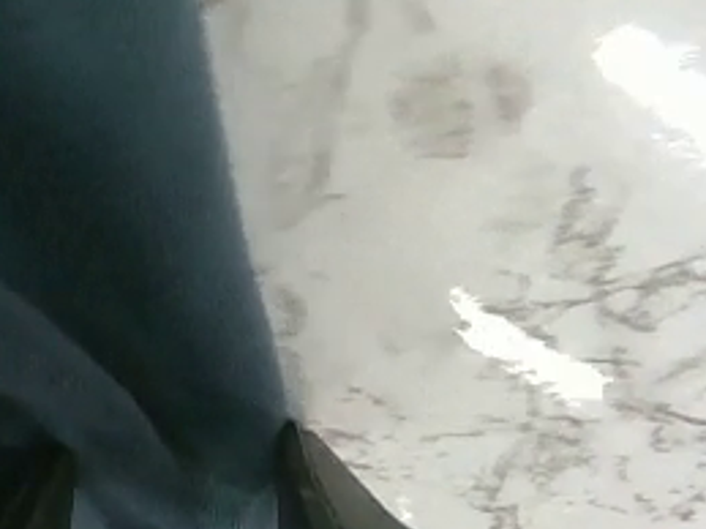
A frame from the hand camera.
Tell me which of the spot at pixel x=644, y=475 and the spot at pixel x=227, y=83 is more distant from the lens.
spot at pixel x=644, y=475
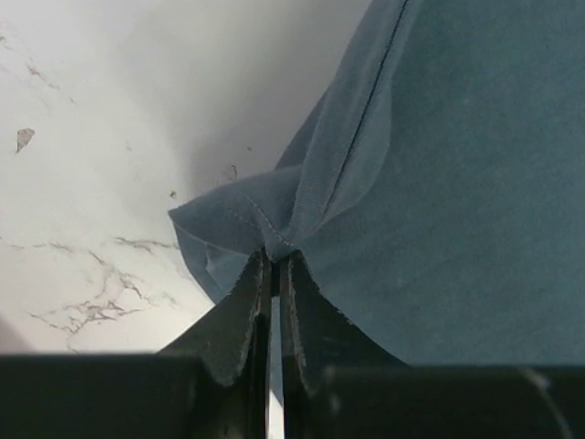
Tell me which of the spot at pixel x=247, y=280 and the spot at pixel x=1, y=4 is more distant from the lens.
spot at pixel x=1, y=4
